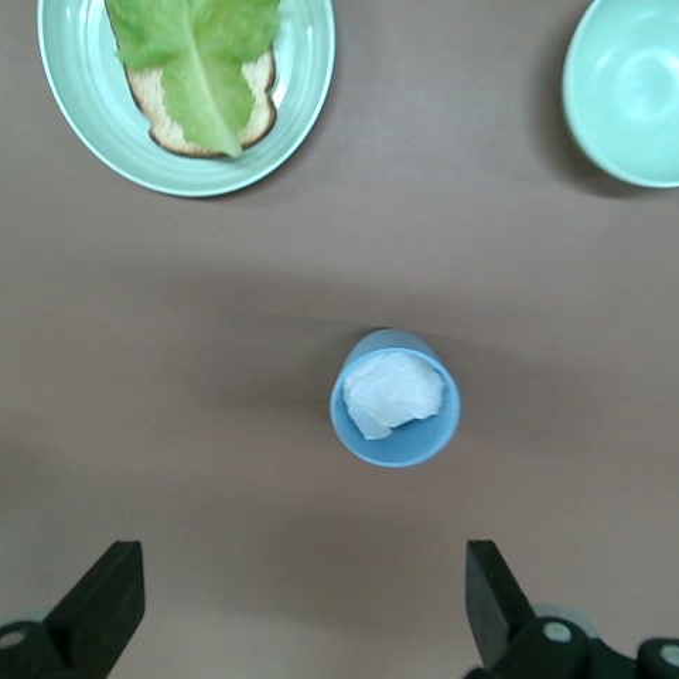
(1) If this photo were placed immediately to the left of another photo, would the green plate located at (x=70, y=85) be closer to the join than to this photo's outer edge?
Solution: no
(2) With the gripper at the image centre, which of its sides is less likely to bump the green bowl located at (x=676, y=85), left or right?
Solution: left
